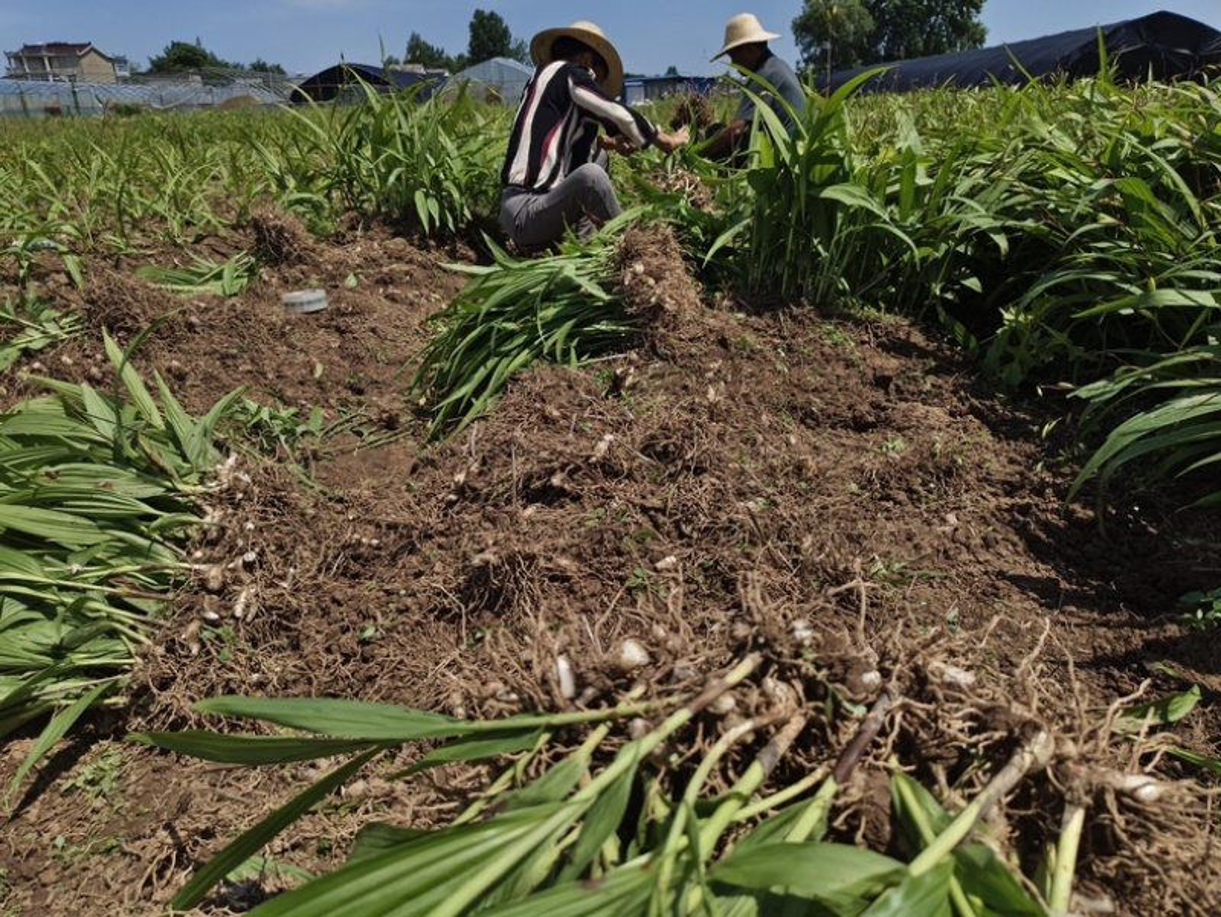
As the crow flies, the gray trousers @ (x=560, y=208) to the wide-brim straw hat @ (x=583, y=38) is 0.8 m.
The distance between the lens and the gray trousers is 3.6 m.
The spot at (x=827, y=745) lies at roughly 1.6 m from the camera.
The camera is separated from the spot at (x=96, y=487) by 2.4 m.
